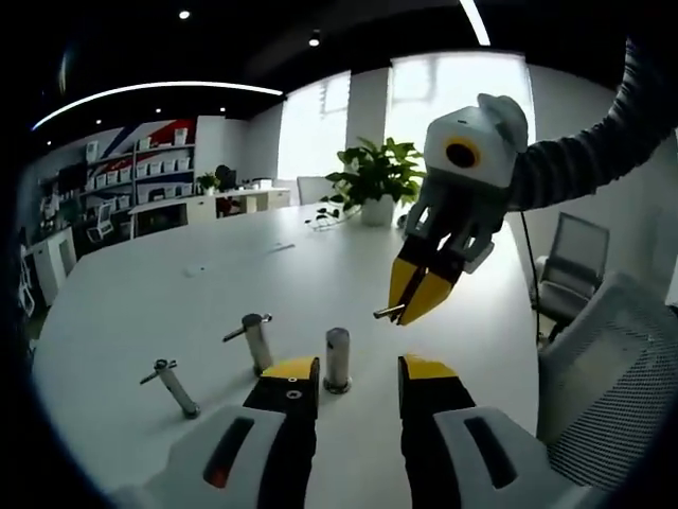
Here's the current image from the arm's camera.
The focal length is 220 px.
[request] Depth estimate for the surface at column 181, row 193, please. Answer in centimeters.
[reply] 344.1cm
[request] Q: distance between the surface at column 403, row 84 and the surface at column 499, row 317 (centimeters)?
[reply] 296.7cm
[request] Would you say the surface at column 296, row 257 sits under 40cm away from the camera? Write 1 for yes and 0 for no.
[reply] 0
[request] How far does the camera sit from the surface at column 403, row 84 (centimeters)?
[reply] 214.3cm
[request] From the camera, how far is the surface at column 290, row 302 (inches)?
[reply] 12.7in
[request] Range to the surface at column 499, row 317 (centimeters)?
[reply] 30.0cm
